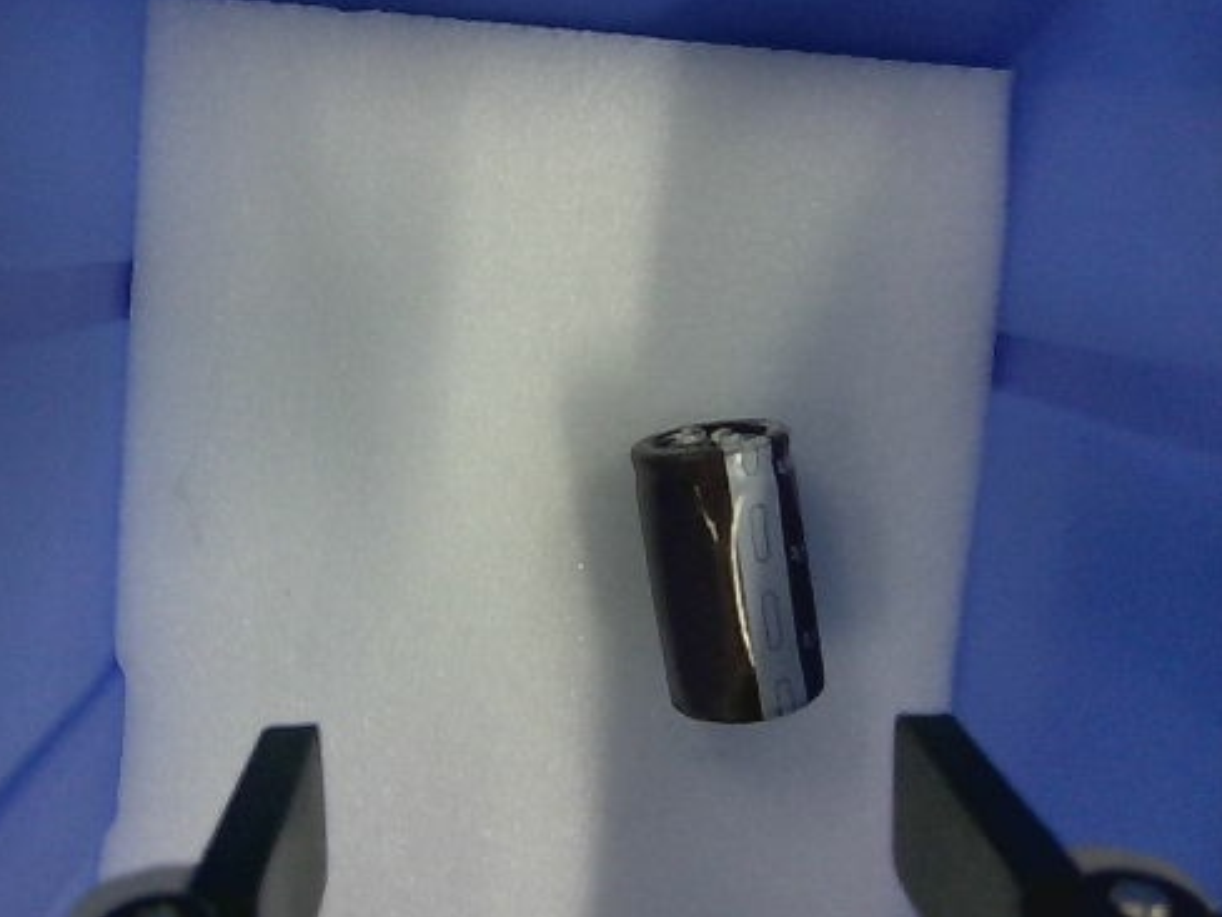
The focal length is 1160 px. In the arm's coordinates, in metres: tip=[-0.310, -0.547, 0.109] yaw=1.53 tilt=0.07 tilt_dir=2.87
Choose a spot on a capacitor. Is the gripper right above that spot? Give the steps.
Capacitor: at (719, 497)
Spot straight below the gripper: (567, 595)
Offset right in the image ≈ 0.029 m
Offset up in the image ≈ 0.024 m
Image right, in the arm's axes = (cos(yaw), sin(yaw)) = (cos(1.53), sin(1.53)) = (0.041, 0.999)
Image up, in the arm's axes = (-sin(yaw), cos(yaw)) = (-0.999, 0.041)
Move = offset right * image right + offset up * image up = 0.029 * (0.041, 0.999) + 0.024 * (-0.999, 0.041) = (-0.023, 0.030) m
Goal = tip + move = (-0.310, -0.547) + (-0.023, 0.030) = (-0.333, -0.517) m
Length of the move = sqrt((-0.023)^2 + 0.030^2) = 0.038 m
Lined up (within 0.02 m)? 0.038 >= 0.02, so no
